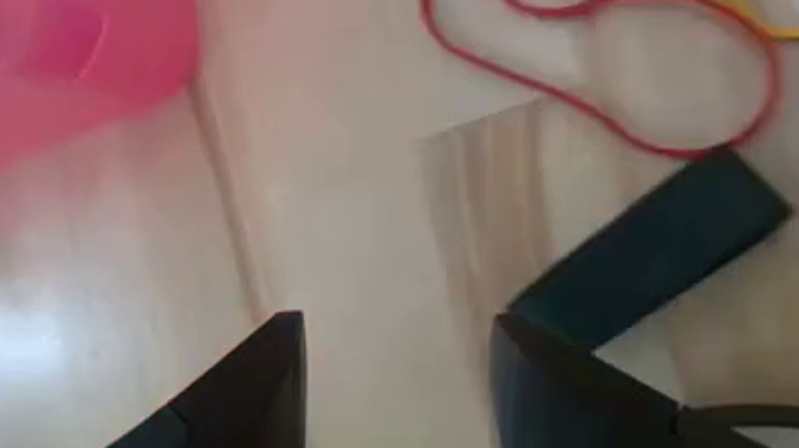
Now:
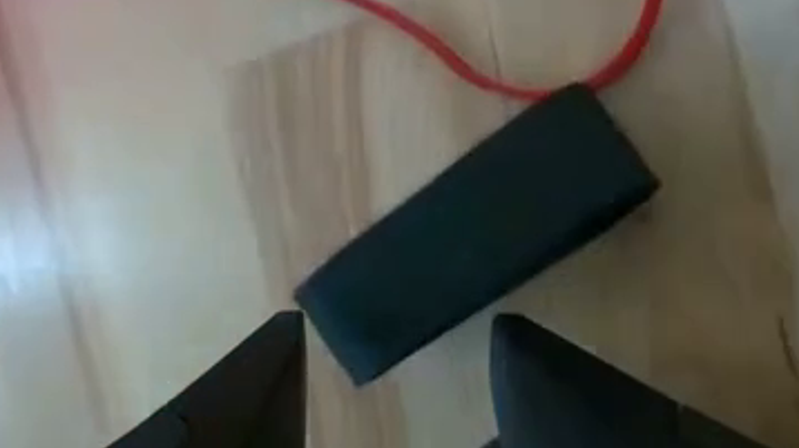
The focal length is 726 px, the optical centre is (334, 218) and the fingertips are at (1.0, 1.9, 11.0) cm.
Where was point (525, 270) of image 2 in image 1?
[689, 281]
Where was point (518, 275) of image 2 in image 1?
[685, 284]
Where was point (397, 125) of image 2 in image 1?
[570, 181]
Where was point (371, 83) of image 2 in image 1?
[547, 149]
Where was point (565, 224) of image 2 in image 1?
[730, 244]
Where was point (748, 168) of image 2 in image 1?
out of view
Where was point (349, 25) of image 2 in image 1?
[528, 105]
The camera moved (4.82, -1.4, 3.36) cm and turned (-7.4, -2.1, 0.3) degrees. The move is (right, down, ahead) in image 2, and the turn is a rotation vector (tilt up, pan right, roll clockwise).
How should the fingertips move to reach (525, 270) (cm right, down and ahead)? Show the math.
In image 1: (689, 281)
Lens distortion: small
Corrected for the turn = (689, 281) rotated by (7.4, 2.1, -0.3) degrees = (722, 185)
Shift in x = 722 - 525 = 197 px
Pixels from centre = 722 - 334 = 388 px
Depth = (focal length * move right - pixels from centre * move ahead) / shift = (726 * 4.82 - 388 * 3.36) / 197 = (3499.32 - 1303.68) / 197 = 2195.64 / 197 = 11.1 cm
Right of the camera = (x - centre x) * depth / focal length = (525 - 334) * 11.1 / 726 = 2.9 cm
Down from the camera = (y - centre y) * depth / focal length = (270 - 218) * 11.1 / 726 = 0.8 cm
From the fingertips = (right, down, depth) - fingertips = (2.9, 0.8, 11.1) - (1.0, 1.9, 11.0) = (1.9, -1.1, 0.1) cm
Would the fingertips close on that exact spot? maybe
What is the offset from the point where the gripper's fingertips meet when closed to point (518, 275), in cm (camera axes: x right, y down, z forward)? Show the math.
In image 1: (685, 284)
Lens distortion: small
Corrected for the turn = (685, 284) rotated by (7.4, 2.1, -0.3) degrees = (717, 188)
Shift in x = 717 - 518 = 199 px
Pixels from centre = 717 - 334 = 383 px
Depth = (focal length * move right - pixels from centre * move ahead) / shift = (726 * 4.82 - 383 * 3.36) / 199 = (3499.32 - 1286.88) / 199 = 2212.44 / 199 = 11.1 cm
Right of the camera = (x - centre x) * depth / focal length = (518 - 334) * 11.1 / 726 = 2.8 cm
Down from the camera = (y - centre y) * depth / focal length = (275 - 218) * 11.1 / 726 = 0.9 cm
From the fingertips = (right, down, depth) - fingertips = (2.8, 0.9, 11.1) - (1.0, 1.9, 11.0) = (1.8, -1.0, 0.1) cm
Would the fingertips close on that exact spot? yes
